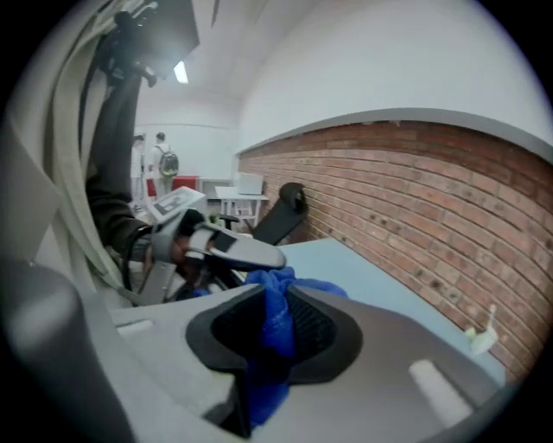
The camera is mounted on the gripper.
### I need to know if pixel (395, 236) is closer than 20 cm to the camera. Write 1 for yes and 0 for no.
0

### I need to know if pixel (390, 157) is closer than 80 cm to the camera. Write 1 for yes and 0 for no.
1

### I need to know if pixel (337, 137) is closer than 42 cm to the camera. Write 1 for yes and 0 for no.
0

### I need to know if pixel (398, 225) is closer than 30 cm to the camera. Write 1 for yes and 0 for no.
0

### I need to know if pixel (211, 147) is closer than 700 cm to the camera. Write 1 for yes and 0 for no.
1

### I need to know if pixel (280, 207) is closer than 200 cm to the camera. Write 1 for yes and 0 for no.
1

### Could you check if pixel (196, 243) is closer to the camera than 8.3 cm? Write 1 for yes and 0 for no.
0

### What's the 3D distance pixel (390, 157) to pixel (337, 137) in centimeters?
About 36.8 cm

